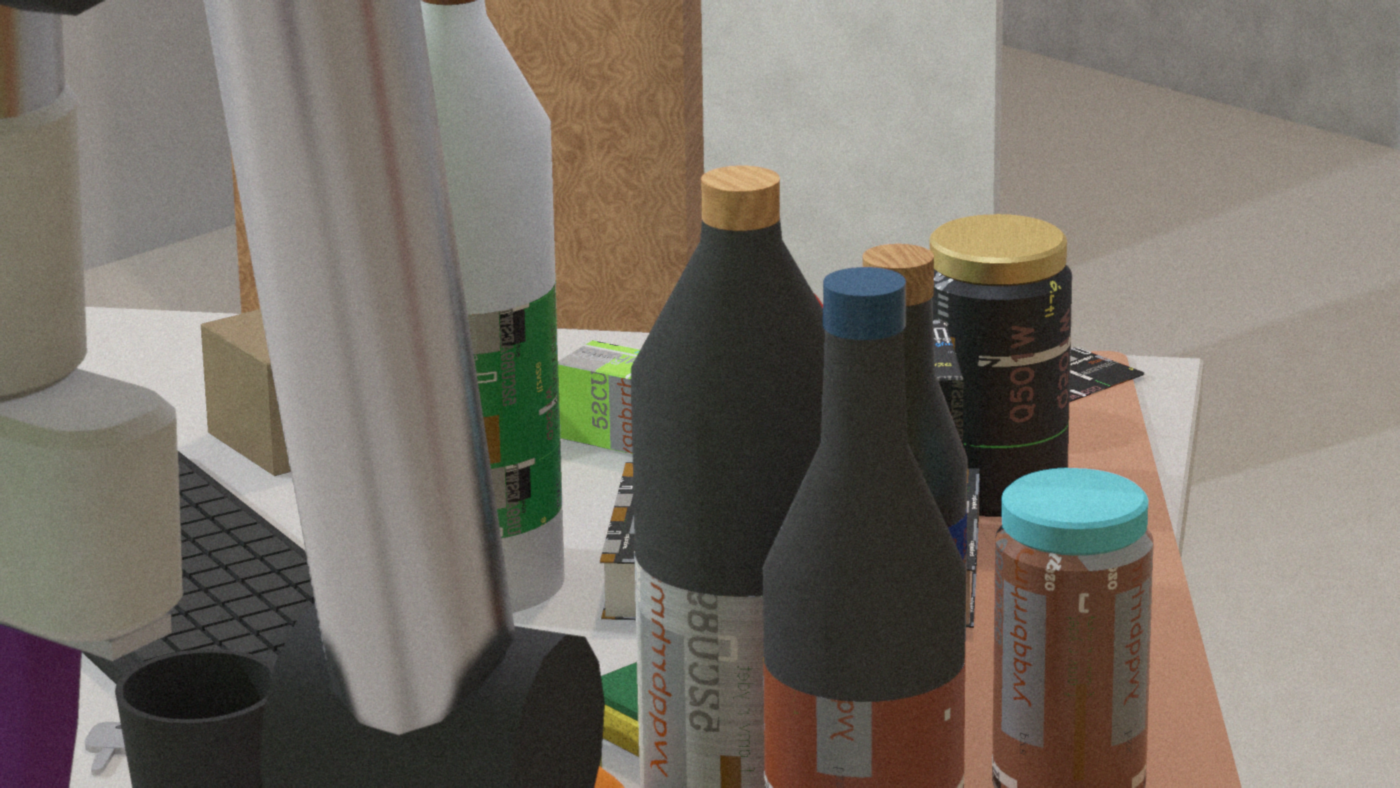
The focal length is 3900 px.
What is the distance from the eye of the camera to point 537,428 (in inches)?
72.65

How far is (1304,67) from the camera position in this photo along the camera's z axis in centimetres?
506.4

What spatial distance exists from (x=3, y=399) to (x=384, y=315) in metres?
0.258

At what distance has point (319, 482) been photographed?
1.301 m

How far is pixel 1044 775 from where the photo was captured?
1.648m

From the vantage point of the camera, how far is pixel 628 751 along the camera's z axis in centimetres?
172.5

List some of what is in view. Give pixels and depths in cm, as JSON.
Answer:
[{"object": "jar", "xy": [1072, 632], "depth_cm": 162.0}]

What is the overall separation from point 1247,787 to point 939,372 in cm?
175.9

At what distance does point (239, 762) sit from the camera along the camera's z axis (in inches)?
60.23

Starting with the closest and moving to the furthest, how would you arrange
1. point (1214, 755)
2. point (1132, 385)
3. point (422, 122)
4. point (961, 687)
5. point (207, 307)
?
point (422, 122) < point (961, 687) < point (1214, 755) < point (1132, 385) < point (207, 307)

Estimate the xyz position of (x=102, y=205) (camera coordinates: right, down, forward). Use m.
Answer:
(-0.711, -0.224, 4.643)

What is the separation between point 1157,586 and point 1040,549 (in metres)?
0.278

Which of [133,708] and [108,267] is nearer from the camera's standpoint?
[133,708]

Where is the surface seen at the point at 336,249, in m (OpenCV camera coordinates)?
(-0.116, -0.046, 1.243)

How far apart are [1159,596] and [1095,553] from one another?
266 mm

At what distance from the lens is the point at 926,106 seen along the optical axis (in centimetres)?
371.8

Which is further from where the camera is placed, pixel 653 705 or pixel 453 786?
pixel 653 705

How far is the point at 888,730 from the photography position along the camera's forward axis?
56.72 inches
